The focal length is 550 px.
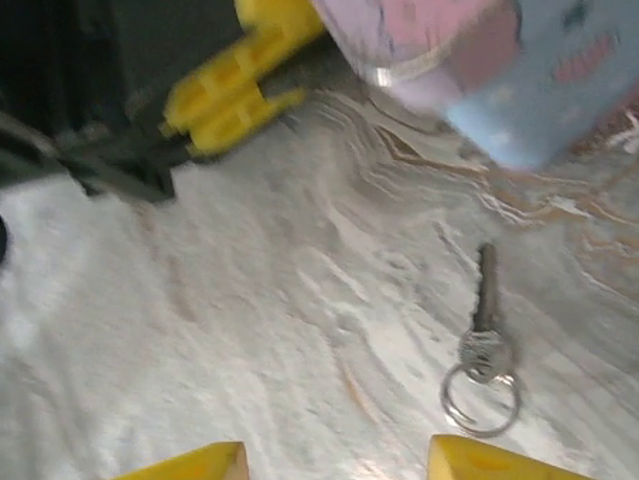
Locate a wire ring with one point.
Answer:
[479, 400]

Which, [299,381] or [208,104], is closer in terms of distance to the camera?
[208,104]

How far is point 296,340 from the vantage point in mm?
198

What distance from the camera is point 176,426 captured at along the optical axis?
228 mm

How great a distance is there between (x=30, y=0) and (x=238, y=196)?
10.5 centimetres

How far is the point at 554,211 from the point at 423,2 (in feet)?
0.262

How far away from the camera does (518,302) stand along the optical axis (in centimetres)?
15.2

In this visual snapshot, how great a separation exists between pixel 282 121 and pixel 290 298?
0.233ft

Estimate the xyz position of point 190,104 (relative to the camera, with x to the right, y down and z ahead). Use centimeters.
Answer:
(-3.5, -3.7, 15.1)

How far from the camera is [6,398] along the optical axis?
0.323 metres

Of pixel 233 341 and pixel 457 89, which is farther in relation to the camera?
pixel 233 341

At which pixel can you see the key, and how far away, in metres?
[484,292], 0.158 metres

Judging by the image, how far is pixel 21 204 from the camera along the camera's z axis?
35.3 cm

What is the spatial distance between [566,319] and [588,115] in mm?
52

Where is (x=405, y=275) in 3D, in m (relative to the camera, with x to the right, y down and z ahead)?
(0.027, 0.011, 0.175)

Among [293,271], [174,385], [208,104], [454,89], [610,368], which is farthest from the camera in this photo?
[174,385]

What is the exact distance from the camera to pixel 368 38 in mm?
99

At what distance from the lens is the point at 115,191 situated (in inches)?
7.21

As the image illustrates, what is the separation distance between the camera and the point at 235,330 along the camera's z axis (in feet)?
0.713
